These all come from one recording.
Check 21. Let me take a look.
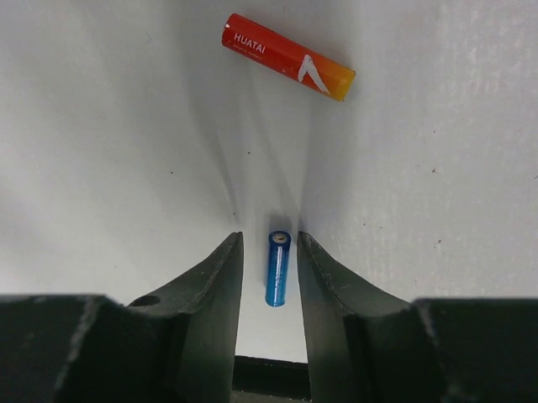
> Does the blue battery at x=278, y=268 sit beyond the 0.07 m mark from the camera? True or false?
True
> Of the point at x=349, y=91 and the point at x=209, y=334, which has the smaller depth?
The point at x=209, y=334
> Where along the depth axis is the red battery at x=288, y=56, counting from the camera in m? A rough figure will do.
0.10 m
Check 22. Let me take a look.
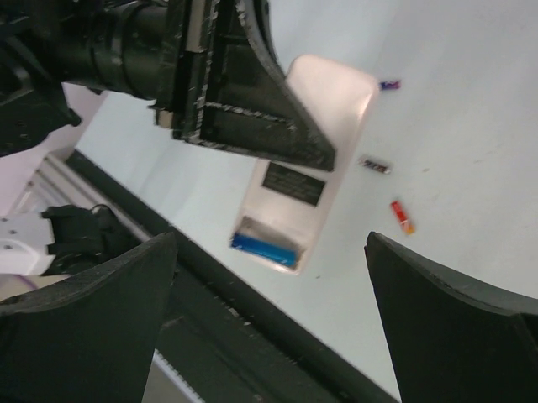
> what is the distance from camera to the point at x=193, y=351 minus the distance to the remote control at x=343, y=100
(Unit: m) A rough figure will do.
0.27 m
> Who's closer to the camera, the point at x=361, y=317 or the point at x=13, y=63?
The point at x=13, y=63
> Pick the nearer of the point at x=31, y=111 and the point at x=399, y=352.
The point at x=399, y=352
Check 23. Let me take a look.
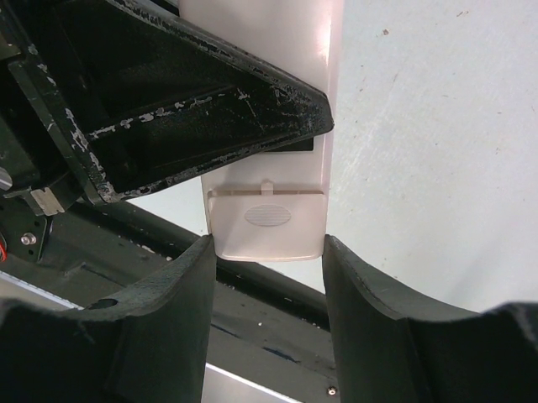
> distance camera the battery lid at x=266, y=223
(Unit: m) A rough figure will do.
0.14 m
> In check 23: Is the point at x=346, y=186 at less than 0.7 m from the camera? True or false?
True
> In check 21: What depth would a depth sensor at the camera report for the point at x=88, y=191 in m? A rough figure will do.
0.17 m
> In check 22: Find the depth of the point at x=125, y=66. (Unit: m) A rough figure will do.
0.19 m
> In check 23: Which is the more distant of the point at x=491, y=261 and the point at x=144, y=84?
The point at x=491, y=261
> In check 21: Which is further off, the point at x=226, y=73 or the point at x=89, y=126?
The point at x=89, y=126
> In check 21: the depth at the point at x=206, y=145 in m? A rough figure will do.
0.13 m
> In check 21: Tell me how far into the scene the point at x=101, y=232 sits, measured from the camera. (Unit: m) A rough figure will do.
0.18 m
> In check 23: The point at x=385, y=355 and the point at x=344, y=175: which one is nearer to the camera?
The point at x=385, y=355
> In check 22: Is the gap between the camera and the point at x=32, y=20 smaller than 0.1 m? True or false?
False
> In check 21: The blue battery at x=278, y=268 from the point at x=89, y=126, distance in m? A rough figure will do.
0.11 m
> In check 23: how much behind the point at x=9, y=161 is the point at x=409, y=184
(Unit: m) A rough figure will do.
0.21 m
